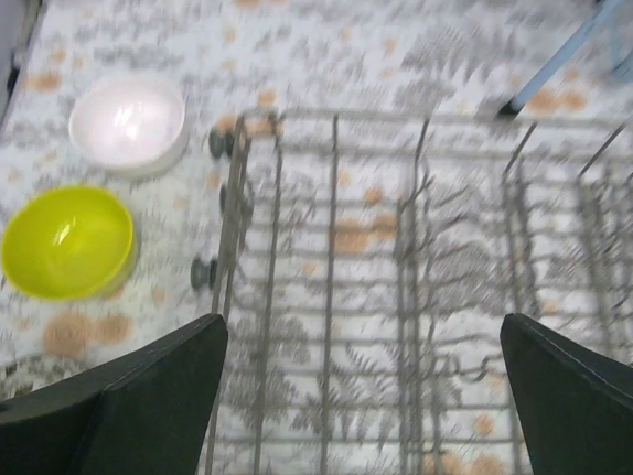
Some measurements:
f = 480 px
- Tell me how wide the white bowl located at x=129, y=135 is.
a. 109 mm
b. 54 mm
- a
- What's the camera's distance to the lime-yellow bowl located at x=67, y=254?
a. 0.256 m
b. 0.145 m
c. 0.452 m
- c
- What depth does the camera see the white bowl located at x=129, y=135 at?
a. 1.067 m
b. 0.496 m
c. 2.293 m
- b
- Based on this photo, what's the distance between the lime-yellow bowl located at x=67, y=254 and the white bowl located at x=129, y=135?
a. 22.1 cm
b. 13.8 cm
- b
